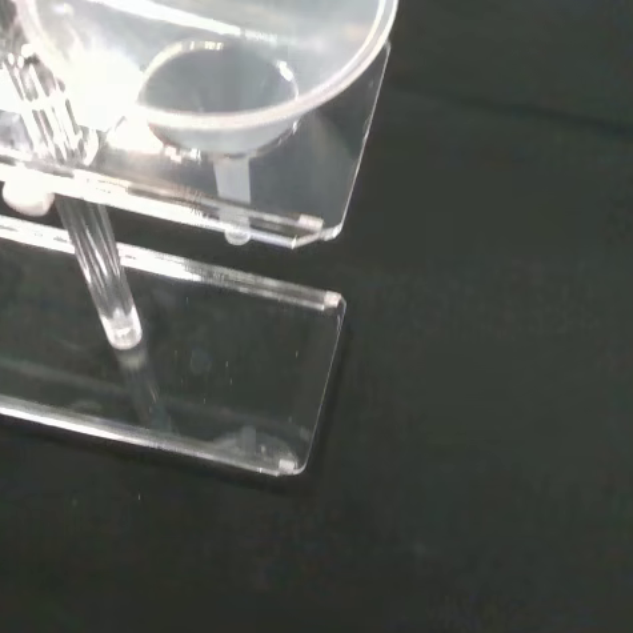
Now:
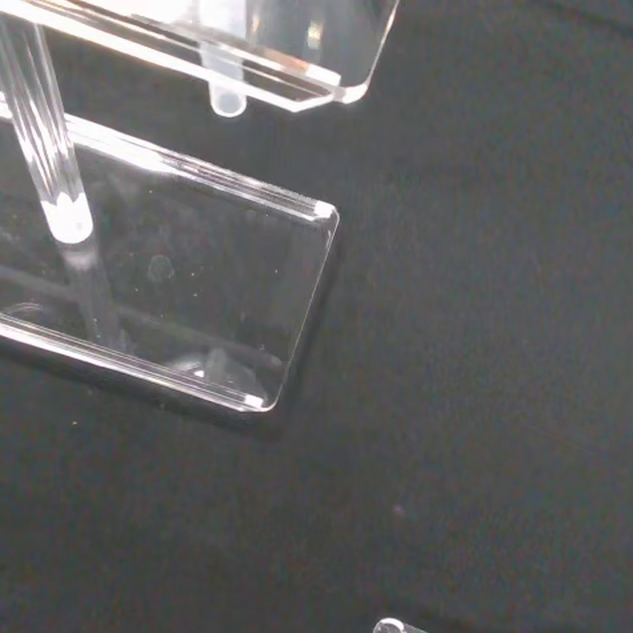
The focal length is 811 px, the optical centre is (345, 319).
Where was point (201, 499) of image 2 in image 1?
[249, 552]
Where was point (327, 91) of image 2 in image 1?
[314, 231]
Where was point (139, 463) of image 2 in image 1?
[195, 526]
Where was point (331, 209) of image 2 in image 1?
[338, 298]
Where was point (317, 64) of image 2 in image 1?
[306, 213]
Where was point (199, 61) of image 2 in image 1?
[218, 217]
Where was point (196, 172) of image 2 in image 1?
[223, 278]
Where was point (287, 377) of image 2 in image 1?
[313, 443]
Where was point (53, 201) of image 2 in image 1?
[110, 316]
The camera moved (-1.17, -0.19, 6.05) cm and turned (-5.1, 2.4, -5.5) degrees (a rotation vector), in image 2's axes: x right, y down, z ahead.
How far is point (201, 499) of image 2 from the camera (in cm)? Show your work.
In image 1: (249, 552)
Lens distortion: small
Without the rotation = (249, 552) rotated by (5.1, -2.4, 5.5) degrees = (199, 465)
Shift in y = 465 - 499 = -34 px
Pixels from centre = 465 - 319 = 146 px
Depth = (focal length * move down - pixels from centre * move ahead) / shift = (811 * (-0.19) - 146 * 6.05) / (-34) = (-154.09 - 883.3) / (-34) = -1037.39 / (-34) = 30.5 cm
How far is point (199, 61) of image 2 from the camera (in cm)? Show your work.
In image 1: (218, 217)
Lens distortion: small
Without the rotation = (218, 217) rotated by (5.1, -2.4, 5.5) degrees = (195, 128)
Shift in y = 128 - 61 = 67 px
Pixels from centre = 128 - 319 = -191 px
Depth = (focal length * move down - pixels from centre * move ahead) / shift = (811 * (-0.19) - (-191) * 6.05) / 67 = (-154.09 - (-1155.55)) / 67 = 1001.46 / 67 = 14.9 cm
